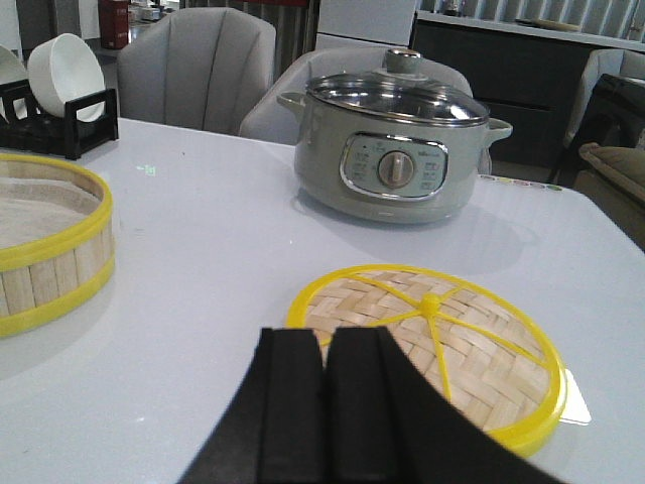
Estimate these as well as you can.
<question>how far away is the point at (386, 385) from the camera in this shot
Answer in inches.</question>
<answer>3.6 in.</answer>
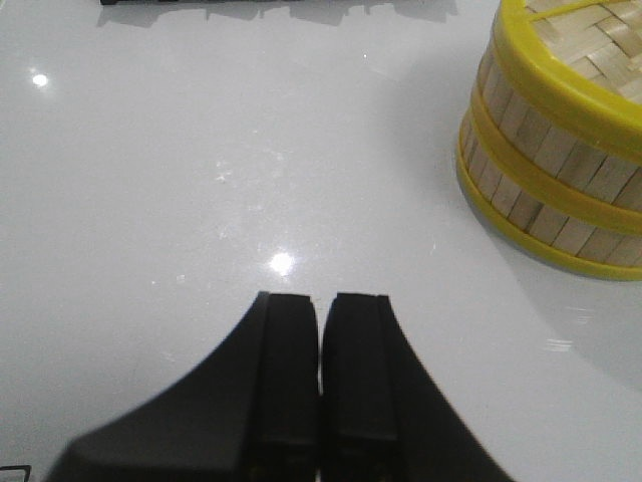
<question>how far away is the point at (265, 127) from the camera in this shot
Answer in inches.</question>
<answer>18.0 in.</answer>
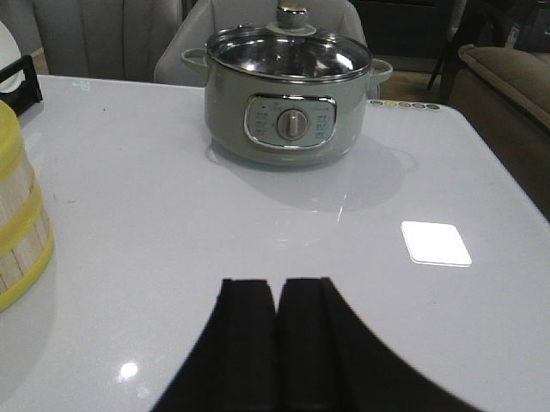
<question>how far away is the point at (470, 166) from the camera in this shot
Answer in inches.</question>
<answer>26.1 in.</answer>
